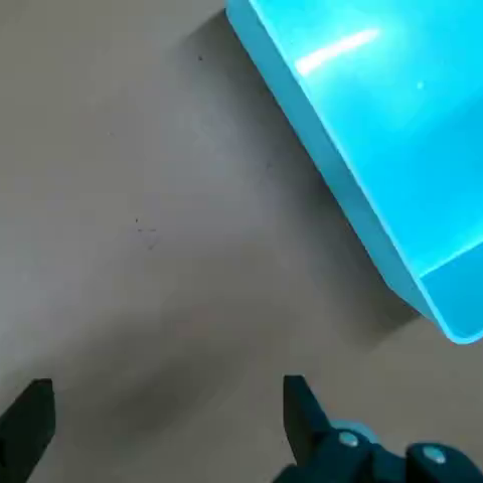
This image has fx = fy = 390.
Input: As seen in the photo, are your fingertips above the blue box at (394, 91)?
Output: No.
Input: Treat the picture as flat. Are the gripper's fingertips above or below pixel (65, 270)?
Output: In the picture, the gripper's fingertips are below pixel (65, 270).
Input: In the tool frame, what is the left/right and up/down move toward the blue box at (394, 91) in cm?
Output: 18.4 centimeters to the right and 16.6 centimeters up.
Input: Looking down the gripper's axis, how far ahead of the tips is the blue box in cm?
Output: 20.4 centimeters more.
